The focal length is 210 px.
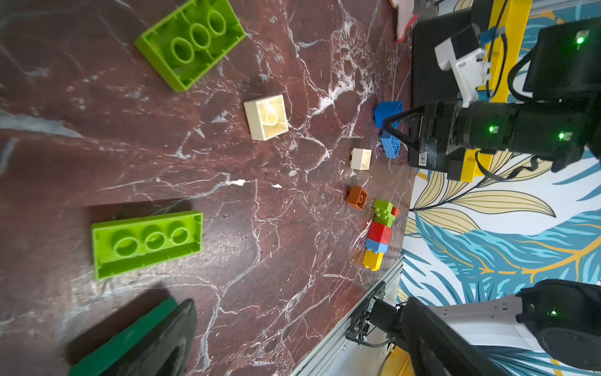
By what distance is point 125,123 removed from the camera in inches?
5.32

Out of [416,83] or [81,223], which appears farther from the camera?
[416,83]

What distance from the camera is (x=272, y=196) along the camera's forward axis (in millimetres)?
243

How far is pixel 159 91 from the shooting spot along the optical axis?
14.5 centimetres

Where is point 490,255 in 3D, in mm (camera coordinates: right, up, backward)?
(578, -194, -639)

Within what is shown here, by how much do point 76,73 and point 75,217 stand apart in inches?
3.04

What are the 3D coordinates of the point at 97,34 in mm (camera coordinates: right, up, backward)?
(-115, 81, -119)

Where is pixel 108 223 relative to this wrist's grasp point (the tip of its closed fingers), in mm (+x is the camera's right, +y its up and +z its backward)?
(-119, 30, -35)

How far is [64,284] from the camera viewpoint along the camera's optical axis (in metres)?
0.128

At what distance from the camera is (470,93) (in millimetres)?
296

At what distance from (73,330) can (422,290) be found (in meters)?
0.916

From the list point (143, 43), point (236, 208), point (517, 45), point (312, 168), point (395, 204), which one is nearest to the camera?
point (143, 43)

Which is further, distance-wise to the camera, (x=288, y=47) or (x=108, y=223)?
(x=288, y=47)

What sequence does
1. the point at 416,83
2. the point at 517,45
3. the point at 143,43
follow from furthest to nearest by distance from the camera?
the point at 416,83 > the point at 517,45 > the point at 143,43

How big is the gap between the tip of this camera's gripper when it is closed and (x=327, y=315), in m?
0.364

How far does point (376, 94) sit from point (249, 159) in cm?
29.6

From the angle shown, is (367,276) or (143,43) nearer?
(143,43)

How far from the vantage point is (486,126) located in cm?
26.9

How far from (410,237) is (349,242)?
1.604 ft

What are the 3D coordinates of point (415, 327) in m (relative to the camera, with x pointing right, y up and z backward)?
(0.047, -0.053, -0.085)

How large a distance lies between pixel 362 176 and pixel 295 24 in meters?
0.270

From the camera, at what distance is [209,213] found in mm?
188

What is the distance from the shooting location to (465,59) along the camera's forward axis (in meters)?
0.271

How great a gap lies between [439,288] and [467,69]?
713 millimetres

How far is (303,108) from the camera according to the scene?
0.831ft

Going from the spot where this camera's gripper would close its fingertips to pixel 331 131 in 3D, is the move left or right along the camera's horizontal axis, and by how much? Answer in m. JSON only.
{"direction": "right", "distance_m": 0.044}

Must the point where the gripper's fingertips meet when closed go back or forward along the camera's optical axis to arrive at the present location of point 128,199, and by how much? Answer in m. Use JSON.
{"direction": "forward", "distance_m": 0.048}
